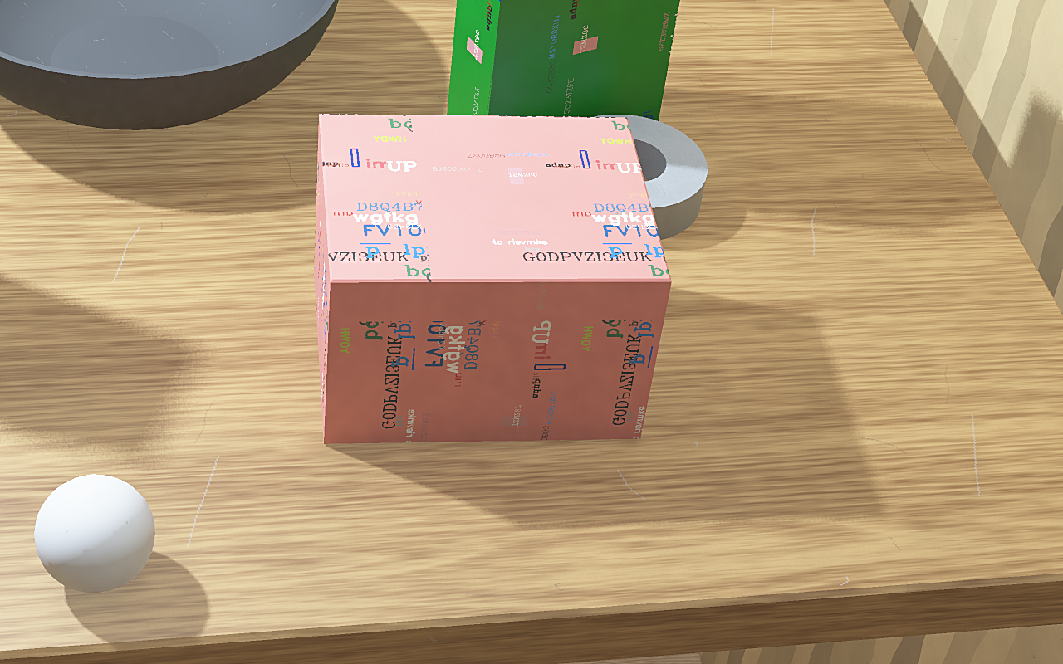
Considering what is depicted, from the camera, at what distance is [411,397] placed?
69.3cm

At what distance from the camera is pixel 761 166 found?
865 millimetres

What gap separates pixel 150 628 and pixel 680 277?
28.2 centimetres

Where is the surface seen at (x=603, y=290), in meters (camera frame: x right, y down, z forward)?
(0.026, -0.015, 0.669)

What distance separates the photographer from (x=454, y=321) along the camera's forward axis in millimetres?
670

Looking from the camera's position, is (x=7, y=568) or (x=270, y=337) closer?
(x=7, y=568)

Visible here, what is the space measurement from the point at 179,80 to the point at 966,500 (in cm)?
35.8

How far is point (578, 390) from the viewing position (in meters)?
0.701

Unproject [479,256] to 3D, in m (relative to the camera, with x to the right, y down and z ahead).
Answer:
(-0.018, -0.027, 0.668)

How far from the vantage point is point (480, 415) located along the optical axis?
2.309ft

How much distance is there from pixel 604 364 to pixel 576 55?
0.613 feet

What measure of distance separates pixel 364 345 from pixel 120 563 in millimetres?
117

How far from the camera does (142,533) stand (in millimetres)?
626

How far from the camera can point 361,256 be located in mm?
661

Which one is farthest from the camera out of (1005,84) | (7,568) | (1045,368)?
(1005,84)

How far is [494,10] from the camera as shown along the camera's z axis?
2.579 ft

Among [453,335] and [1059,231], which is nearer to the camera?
[453,335]
